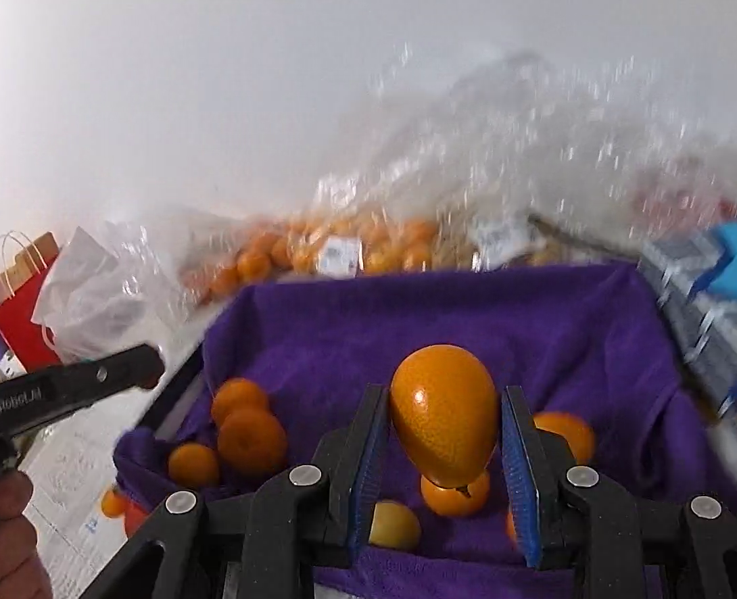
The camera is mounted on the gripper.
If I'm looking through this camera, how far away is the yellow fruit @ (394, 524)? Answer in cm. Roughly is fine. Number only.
16

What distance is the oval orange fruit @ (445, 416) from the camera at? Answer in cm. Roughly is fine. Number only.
10

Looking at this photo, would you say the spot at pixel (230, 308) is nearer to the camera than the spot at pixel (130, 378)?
no

